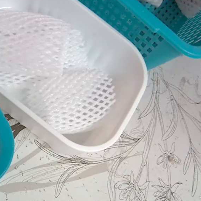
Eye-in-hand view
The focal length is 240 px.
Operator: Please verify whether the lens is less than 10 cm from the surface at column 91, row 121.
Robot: no
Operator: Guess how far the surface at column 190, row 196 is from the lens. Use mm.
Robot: 354 mm
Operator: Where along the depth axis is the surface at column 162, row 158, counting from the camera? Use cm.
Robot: 36.2 cm
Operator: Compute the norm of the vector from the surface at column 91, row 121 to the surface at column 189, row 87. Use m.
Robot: 0.225 m
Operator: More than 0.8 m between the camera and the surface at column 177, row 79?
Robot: no
